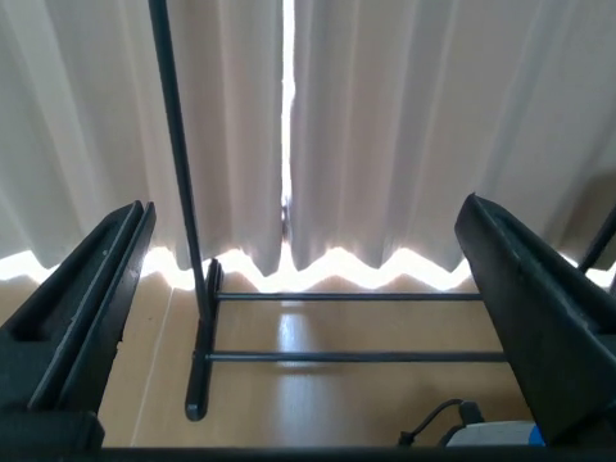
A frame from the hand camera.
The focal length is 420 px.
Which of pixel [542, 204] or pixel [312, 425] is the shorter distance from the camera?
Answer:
Pixel [312, 425]
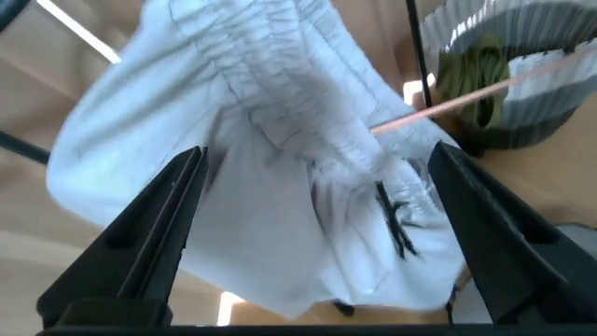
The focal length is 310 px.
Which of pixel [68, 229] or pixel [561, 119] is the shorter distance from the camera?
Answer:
Pixel [68, 229]
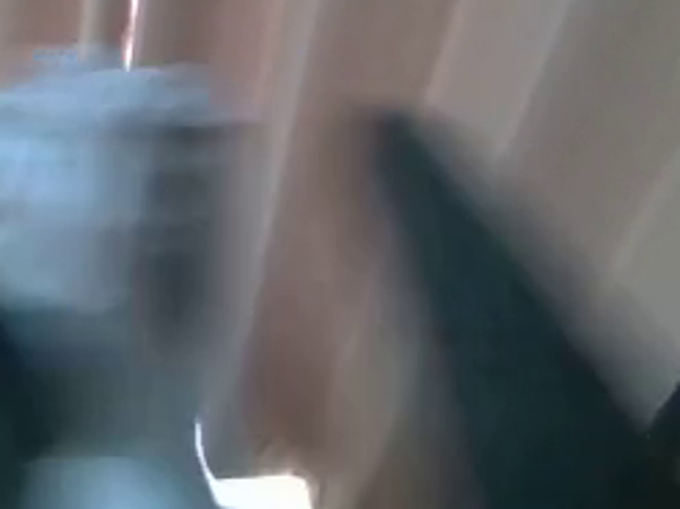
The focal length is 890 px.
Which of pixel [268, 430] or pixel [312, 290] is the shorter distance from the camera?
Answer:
Pixel [312, 290]
